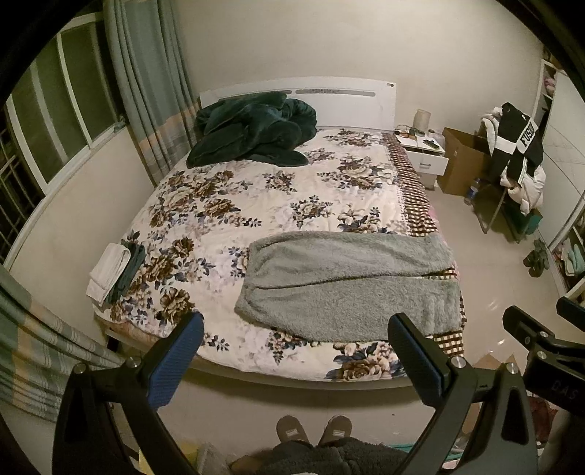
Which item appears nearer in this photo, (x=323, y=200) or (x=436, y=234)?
(x=436, y=234)

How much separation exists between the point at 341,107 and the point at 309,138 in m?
0.524

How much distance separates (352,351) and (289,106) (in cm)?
169.4

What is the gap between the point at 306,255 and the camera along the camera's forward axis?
930 mm

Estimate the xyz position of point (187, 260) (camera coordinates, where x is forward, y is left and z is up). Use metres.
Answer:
(0.975, 0.514, -0.047)

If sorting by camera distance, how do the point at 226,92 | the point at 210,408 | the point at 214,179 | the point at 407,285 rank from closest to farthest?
the point at 407,285 < the point at 210,408 < the point at 214,179 < the point at 226,92

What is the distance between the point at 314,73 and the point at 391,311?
1968 mm

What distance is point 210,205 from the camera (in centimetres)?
118.9

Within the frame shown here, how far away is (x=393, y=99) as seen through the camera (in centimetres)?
158.9

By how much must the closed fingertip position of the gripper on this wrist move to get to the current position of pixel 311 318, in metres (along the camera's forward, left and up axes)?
(0.655, -0.056, -0.212)

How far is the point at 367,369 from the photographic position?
2.238 ft

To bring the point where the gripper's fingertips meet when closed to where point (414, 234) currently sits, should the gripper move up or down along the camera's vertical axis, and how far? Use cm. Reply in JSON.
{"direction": "up", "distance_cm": 11.2}

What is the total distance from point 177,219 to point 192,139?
48.84 inches

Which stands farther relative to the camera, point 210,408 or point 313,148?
point 313,148

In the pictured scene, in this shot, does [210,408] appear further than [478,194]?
No

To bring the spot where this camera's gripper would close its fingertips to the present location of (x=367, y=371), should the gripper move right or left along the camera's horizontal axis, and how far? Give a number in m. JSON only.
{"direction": "right", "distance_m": 0.250}

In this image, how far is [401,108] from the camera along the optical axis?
1675mm

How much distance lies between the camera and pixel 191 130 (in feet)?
5.975

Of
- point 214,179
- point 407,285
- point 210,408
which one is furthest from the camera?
point 214,179

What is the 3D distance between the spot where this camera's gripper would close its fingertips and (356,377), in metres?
0.708

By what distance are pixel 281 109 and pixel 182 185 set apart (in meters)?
0.906

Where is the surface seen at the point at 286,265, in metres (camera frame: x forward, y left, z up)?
(0.913, 0.039, -0.060)

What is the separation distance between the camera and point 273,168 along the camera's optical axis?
1.365 m

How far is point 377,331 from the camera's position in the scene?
742mm

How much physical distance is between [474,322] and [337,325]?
1.164 m

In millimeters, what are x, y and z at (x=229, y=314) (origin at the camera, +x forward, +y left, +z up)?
(821, 256, -248)

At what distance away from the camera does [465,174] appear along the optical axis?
1.657m
